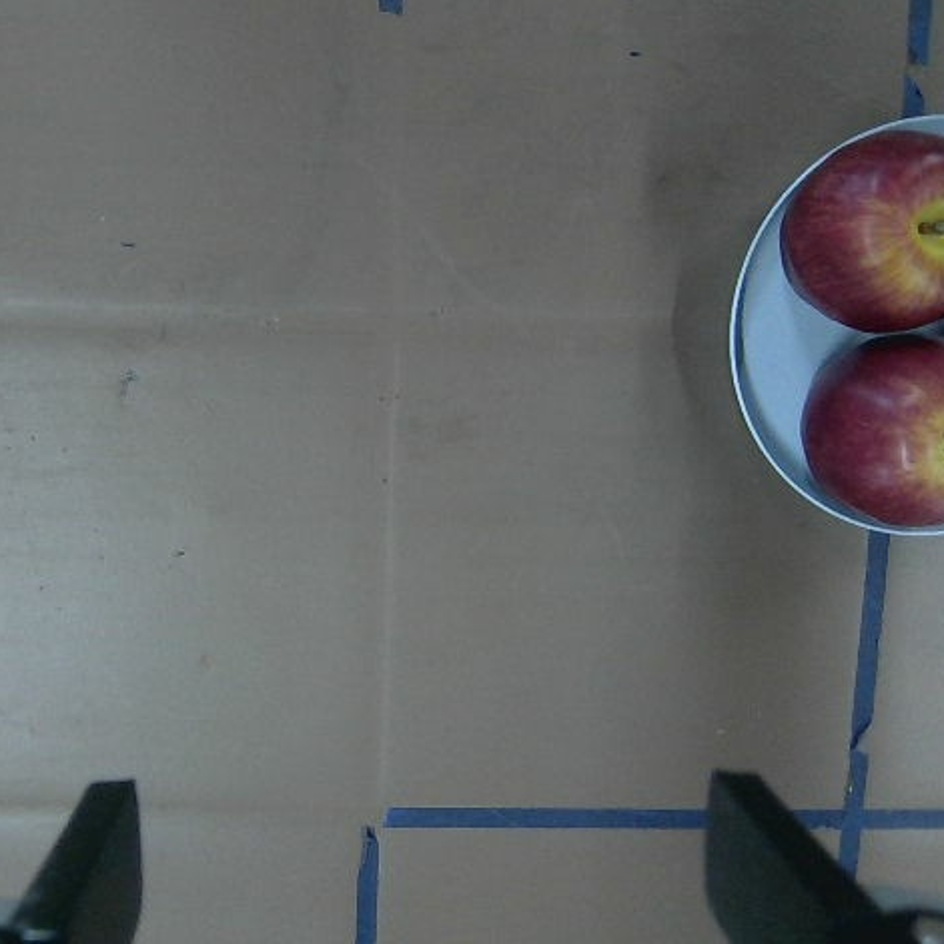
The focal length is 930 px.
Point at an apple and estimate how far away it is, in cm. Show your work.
Pixel: (886, 223)
Edges: (882, 131), (882, 331)
Span in the image = 331 − 131 = 200 px
True span ≈ 7.8 cm
Distance from the camera = focal length × true span ÷ span in the image = 930 × 7.8 ÷ 200 = 36.3 cm
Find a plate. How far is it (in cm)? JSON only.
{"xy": [782, 341], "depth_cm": 41.7}
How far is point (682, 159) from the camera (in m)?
0.413
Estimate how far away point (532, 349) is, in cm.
42.2
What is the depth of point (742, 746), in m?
0.448
